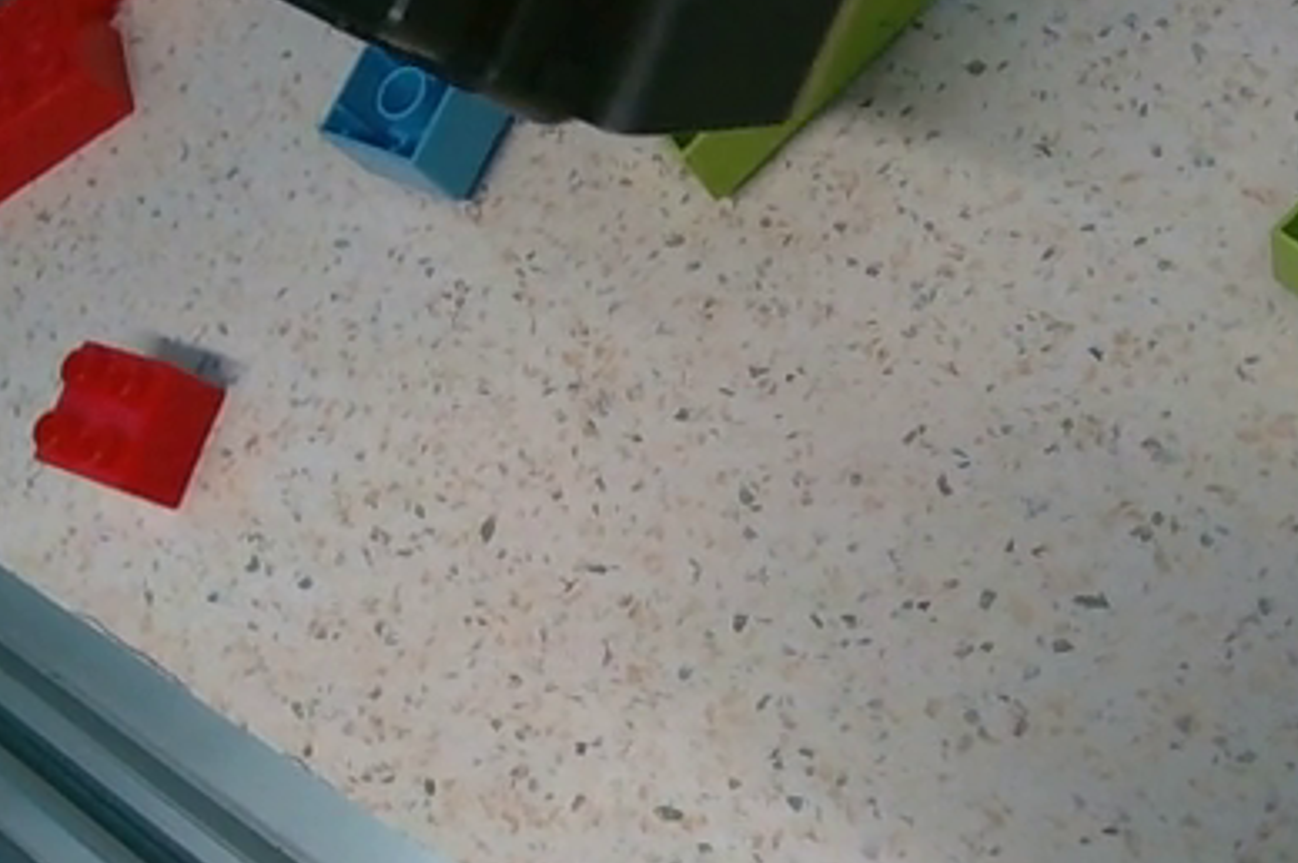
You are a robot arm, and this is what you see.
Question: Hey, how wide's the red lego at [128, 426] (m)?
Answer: 0.034

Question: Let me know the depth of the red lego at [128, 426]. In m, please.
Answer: 0.302

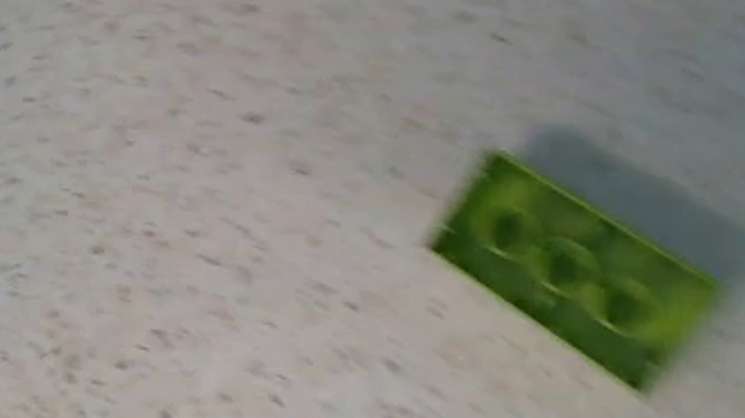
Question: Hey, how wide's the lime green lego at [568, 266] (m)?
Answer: 0.029

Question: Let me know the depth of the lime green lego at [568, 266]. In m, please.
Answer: 0.216

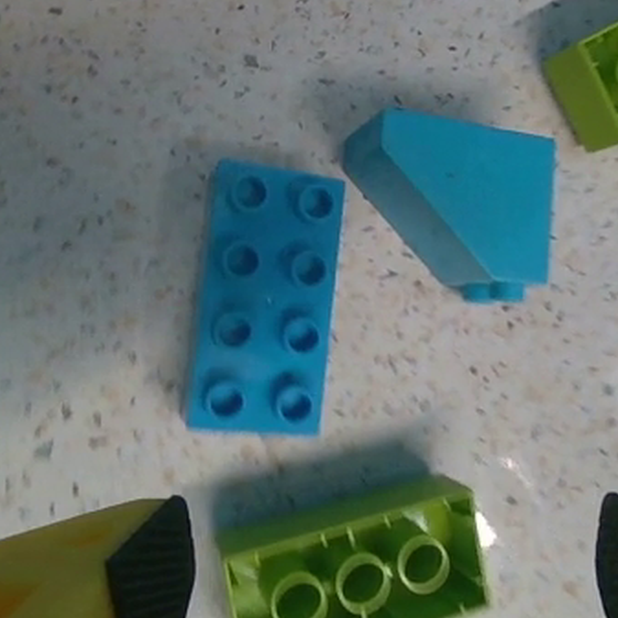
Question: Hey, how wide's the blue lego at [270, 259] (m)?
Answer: 0.031

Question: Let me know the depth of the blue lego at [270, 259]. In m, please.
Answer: 0.169

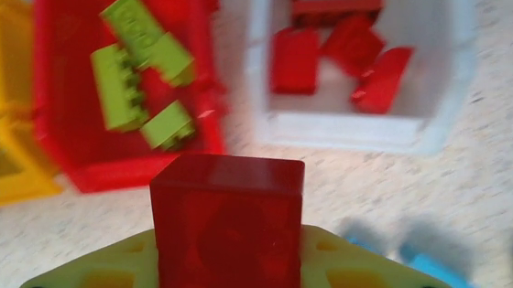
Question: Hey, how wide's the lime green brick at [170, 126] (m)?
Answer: 0.026

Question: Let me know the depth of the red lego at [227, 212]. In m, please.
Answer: 0.065

